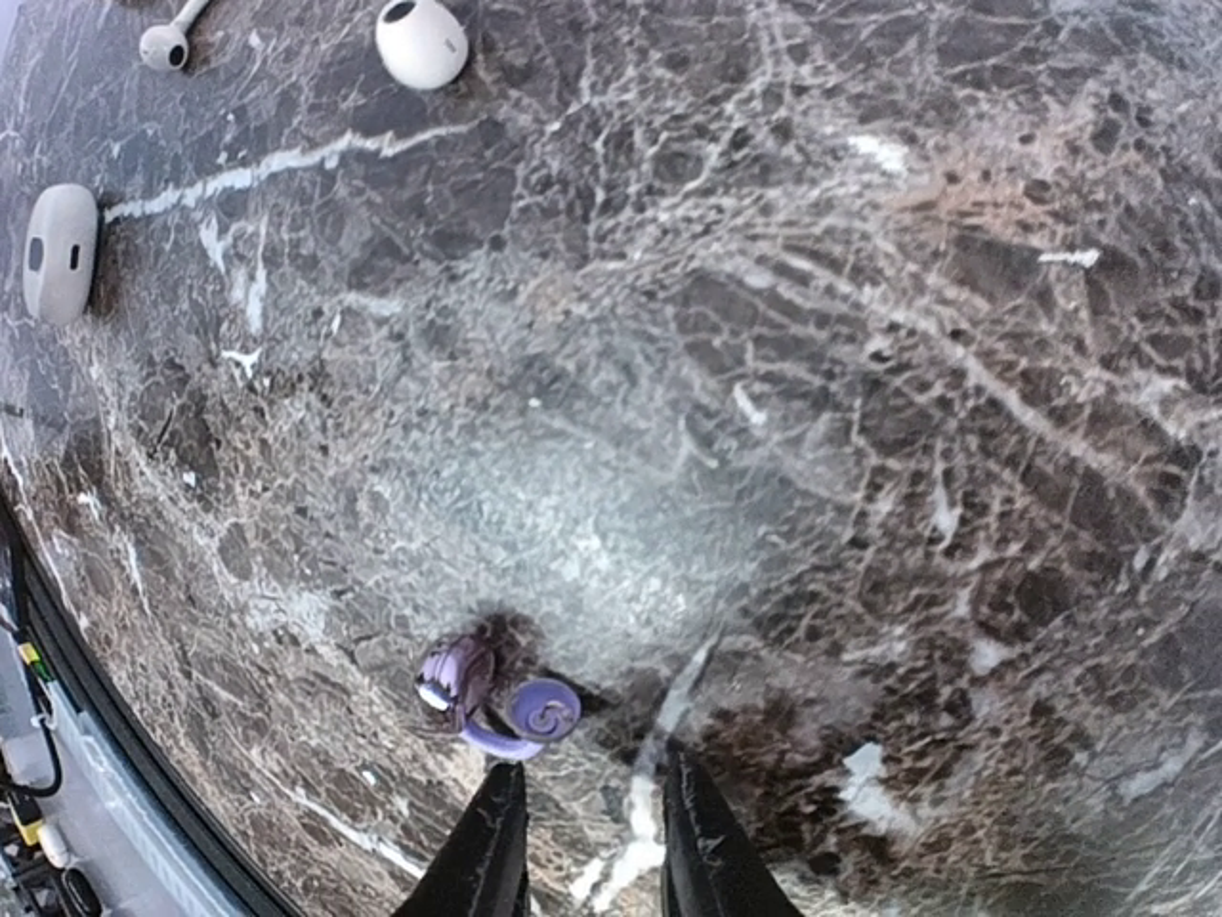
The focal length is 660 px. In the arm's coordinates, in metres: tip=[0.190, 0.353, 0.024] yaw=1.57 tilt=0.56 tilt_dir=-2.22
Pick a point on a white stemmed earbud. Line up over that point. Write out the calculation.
White stemmed earbud: at (163, 46)
Where the gripper would land: (630, 751)
Error right in the picture ≈ -0.145 m
Error up in the picture ≈ 0.171 m
Picture right, in the arm's axes = (cos(yaw), sin(yaw)) = (cos(1.57), sin(1.57)) = (0.001, 1.000)
Picture up, in the arm's axes = (-sin(yaw), cos(yaw)) = (-1.000, 0.001)
Move = error right × picture right + error up × picture up = -0.145 × (0.001, 1.000) + 0.171 × (-1.000, 0.001) = (-0.171, -0.145) m
New position = tip + move = (0.190, 0.353) + (-0.171, -0.145) = (0.019, 0.208) m
Distance to move = √((-0.171)² + (-0.145)²) = 0.224 m
Lined up to begin with (within 0.02 m)? 0.224 ≥ 0.02, so no
